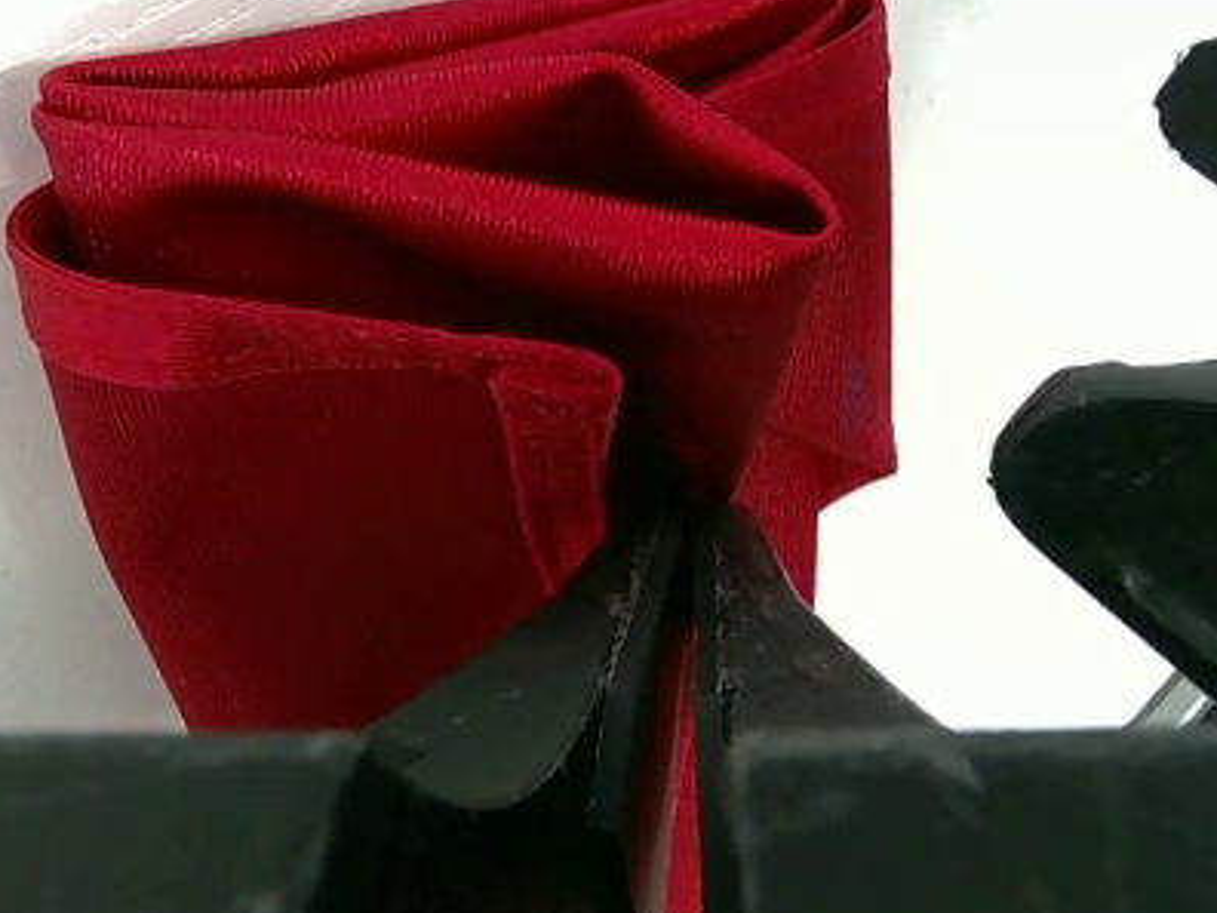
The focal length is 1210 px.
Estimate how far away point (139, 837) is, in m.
0.032
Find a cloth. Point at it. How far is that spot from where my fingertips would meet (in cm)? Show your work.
Where the fingertips would meet: pixel (689, 517), depth ~ 14.9 cm
Cloth: pixel (382, 290), depth ~ 10.7 cm
Forward = object depth - fingertip depth = 10.7 - 14.9 = -4.2 cm
Right of the fingertips ~ -2.6 cm
Down from the fingertips ~ -2.5 cm
Straight-line distance = sqrt(forward**2 + right**2 + down**2) = sqrt((-4.2)**2 + (-2.6)**2 + (-2.5)**2) = 5.5 cm
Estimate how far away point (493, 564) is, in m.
0.122
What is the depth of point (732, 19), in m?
0.129
